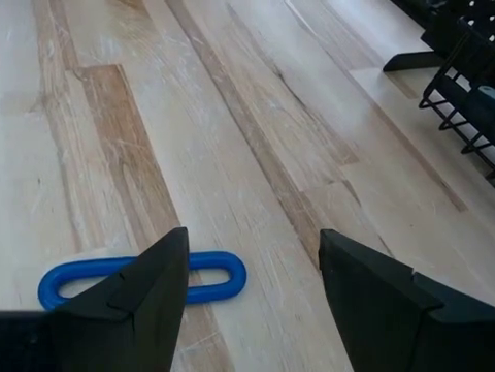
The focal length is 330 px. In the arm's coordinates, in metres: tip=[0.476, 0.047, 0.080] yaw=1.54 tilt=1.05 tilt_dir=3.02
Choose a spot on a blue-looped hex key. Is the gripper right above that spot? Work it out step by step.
Blue-looped hex key: at (218, 293)
Where the gripper would land: (219, 321)
Offset right in the image: about -0.002 m
Offset up in the image: about 0.011 m
Image right, in the arm's axes = (cos(yaw), sin(yaw)) = (cos(1.54), sin(1.54)) = (0.031, 1.000)
Image up, in the arm's axes = (-sin(yaw), cos(yaw)) = (-1.000, 0.031)
Move = offset right * image right + offset up * image up = -0.002 * (0.031, 1.000) + 0.011 * (-1.000, 0.031) = (-0.011, -0.002) m
Goal = tip + move = (0.476, 0.047) + (-0.011, -0.002) = (0.465, 0.045) m
Distance to move = sqrt((-0.011)^2 + (-0.002)^2) = 0.011 m
Lined up (within 0.02 m)? 0.011 < 0.02, so yes
